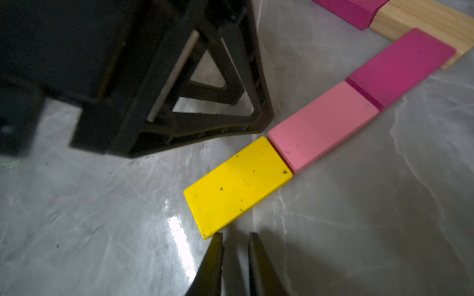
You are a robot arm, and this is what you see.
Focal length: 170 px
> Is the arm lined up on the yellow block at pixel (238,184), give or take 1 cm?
no
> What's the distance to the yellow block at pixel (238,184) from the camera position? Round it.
Close to 10 cm.
